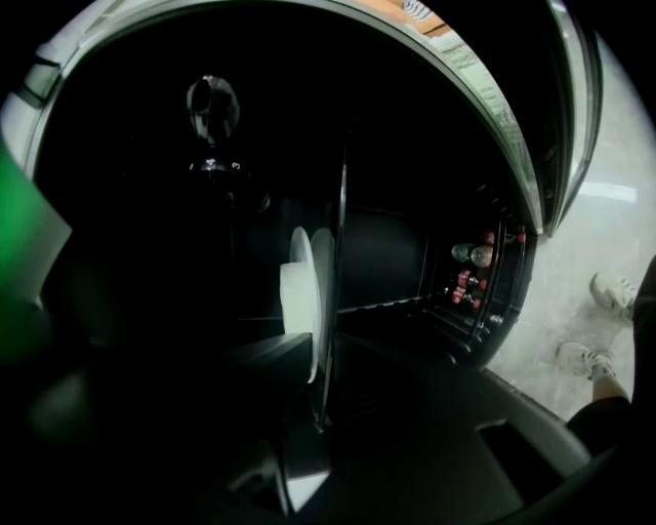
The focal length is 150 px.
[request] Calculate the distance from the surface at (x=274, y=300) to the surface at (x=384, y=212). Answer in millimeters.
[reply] About 350 millimeters.
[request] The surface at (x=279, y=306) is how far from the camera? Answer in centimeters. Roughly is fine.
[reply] Close to 35 centimeters.
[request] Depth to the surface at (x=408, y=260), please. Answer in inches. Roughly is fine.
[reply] The camera is 17 inches from the surface at (x=408, y=260).
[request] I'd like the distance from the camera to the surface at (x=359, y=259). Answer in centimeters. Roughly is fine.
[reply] That's 39 centimeters.
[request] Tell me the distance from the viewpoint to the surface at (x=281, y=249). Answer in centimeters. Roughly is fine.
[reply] Roughly 33 centimeters from the viewpoint.
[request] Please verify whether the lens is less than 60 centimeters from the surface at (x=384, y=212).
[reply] yes
